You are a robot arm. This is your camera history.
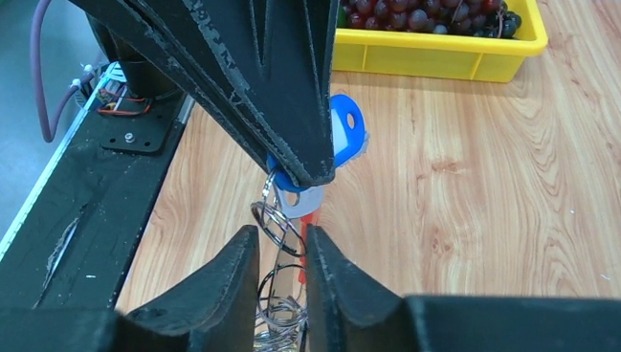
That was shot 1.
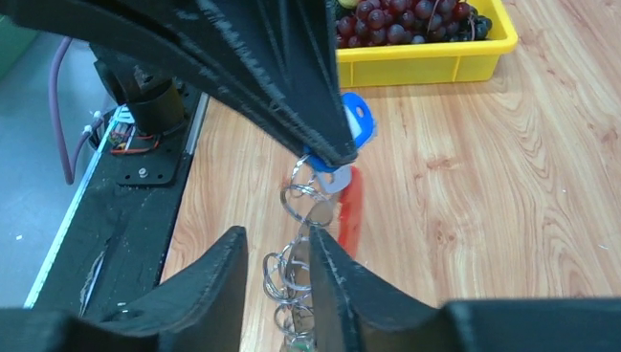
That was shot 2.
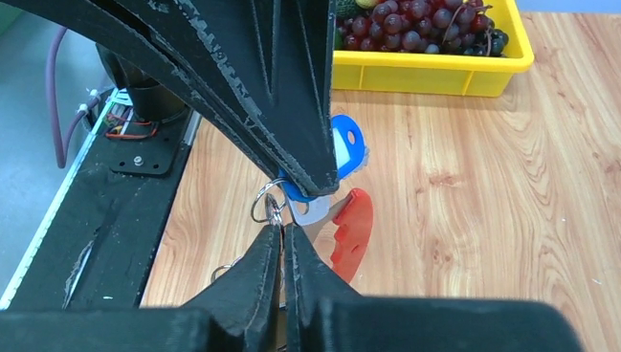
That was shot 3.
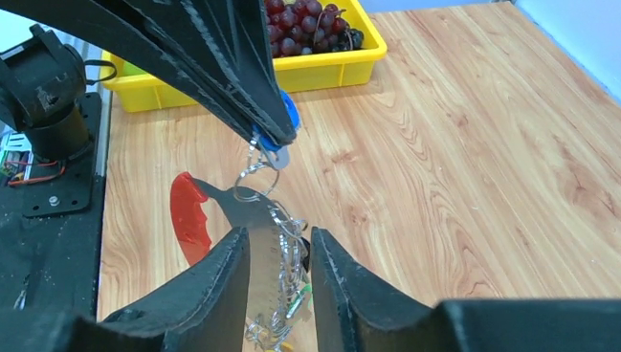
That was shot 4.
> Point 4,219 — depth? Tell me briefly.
Maybe 0.413 m.
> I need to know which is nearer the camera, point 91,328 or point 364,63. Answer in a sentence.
Point 91,328 is closest.
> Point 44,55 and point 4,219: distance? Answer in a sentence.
I get 0.181 m.
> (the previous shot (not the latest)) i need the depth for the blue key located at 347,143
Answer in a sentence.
It's roughly 0.162 m from the lens.
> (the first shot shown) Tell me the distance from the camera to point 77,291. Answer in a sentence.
I'd say 0.341 m.
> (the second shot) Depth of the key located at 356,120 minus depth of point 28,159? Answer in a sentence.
My estimate is -0.326 m.
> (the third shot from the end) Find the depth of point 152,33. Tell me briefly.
About 0.129 m from the camera.
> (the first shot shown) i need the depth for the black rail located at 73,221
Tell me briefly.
Roughly 0.376 m from the viewpoint.
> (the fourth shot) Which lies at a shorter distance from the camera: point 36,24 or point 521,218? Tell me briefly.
Point 36,24, by the look of it.
